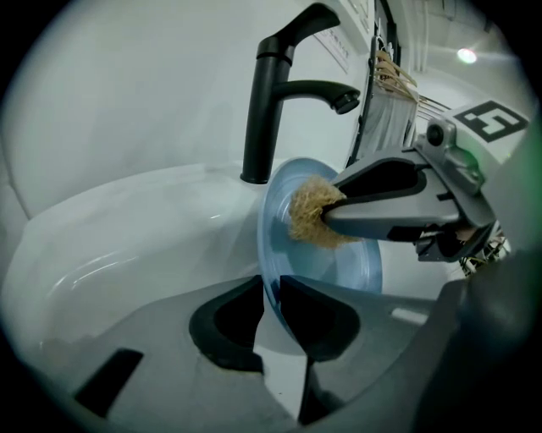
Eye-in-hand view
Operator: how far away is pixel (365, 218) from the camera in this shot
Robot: 2.8 in
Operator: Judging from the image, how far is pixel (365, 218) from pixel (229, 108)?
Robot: 9.7 in
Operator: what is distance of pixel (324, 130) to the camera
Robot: 14.0 in
